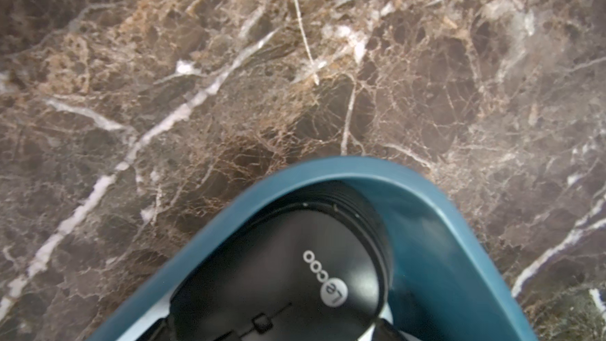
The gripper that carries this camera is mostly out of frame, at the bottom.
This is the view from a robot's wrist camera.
Please report the up or down distance, in the wrist camera image, between the gripper's pointing line and the black mouse at pixel (270, 278).
Answer:
2.9 cm up relative to the gripper axis.
